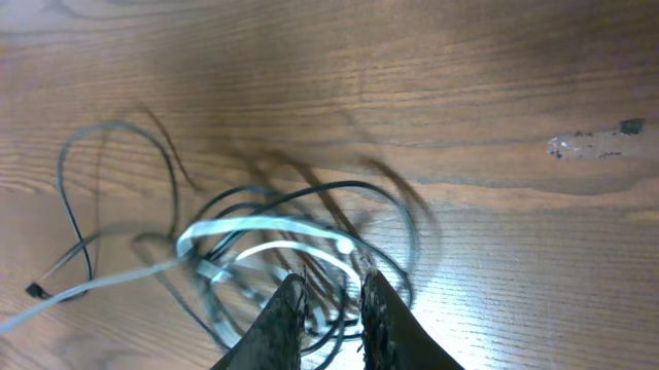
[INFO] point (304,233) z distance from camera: 29.0 cm.
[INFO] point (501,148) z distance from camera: 22.5 cm.
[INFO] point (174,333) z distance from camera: 36.2 cm.
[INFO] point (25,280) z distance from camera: 48.7 cm.
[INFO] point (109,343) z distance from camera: 41.2 cm.
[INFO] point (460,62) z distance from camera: 23.4 cm.
